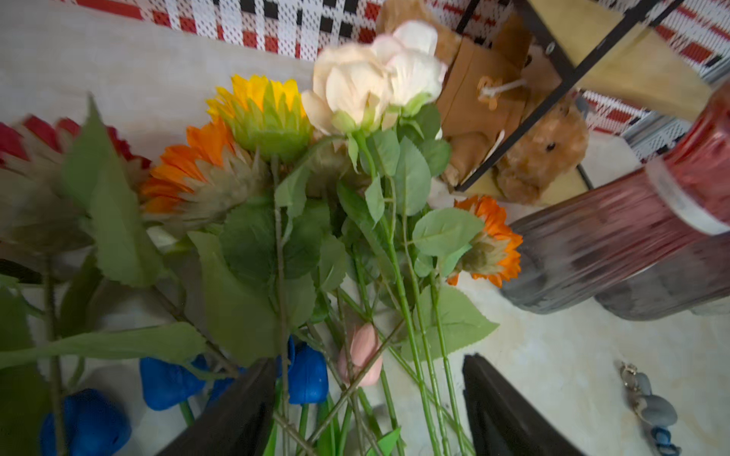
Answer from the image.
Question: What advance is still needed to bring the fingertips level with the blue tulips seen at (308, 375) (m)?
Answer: Approx. 0.06 metres

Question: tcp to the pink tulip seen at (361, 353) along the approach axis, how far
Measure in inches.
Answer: Approx. 3 inches

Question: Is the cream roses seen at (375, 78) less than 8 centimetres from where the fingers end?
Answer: Nope

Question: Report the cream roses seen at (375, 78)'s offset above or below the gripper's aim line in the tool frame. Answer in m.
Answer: Up: 0.09 metres

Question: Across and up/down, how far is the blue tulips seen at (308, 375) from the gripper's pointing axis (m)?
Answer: Left: 0.04 metres, then down: 0.08 metres

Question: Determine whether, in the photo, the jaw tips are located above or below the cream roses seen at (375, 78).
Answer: Below

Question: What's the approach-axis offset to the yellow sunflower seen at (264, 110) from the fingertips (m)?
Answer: Approx. 0.14 metres

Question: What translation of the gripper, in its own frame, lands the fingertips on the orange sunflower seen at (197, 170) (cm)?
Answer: Left: 11 centimetres, then up: 4 centimetres, then forward: 10 centimetres

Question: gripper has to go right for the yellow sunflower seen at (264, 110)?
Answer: Nope

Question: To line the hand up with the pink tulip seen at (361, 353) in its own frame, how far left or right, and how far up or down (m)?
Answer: Left: 0.01 metres, then down: 0.08 metres

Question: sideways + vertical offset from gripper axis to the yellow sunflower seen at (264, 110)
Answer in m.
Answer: Left: 0.08 metres, then up: 0.07 metres

